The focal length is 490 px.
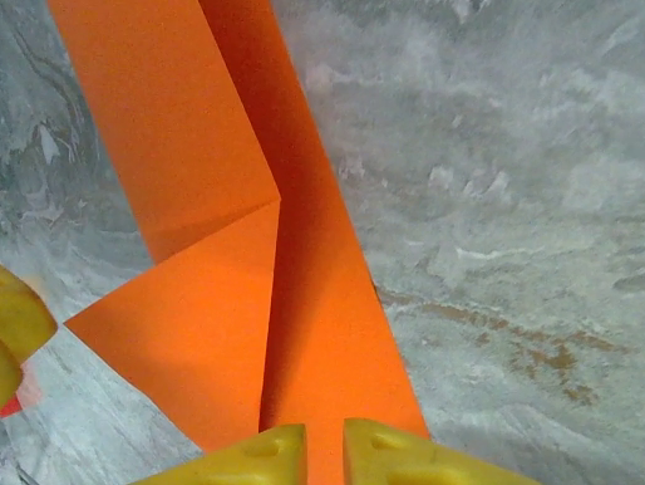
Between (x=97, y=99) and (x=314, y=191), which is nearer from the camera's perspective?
(x=314, y=191)

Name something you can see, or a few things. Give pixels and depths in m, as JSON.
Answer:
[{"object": "paper", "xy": [333, 322], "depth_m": 0.127}]

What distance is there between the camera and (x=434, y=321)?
0.345ft

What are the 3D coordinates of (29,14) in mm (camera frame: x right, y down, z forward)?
(-125, -98, 211)

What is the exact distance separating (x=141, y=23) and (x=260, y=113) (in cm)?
5.5

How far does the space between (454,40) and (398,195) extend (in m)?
0.03

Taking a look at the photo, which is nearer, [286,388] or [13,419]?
[286,388]

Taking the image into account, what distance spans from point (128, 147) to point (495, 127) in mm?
136

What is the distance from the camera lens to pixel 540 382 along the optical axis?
0.09 meters

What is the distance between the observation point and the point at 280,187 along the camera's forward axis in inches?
5.02

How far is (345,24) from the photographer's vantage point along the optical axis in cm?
10.1

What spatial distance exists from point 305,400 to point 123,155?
0.364 feet

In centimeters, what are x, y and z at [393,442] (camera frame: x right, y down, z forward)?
(1.2, 3.3, 8.0)

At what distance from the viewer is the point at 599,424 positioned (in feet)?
0.28

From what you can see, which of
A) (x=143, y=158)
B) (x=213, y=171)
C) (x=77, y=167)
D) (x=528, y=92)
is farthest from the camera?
(x=77, y=167)

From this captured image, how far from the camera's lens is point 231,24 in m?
0.12

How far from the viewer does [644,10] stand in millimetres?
67

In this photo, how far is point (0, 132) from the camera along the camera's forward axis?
0.29m
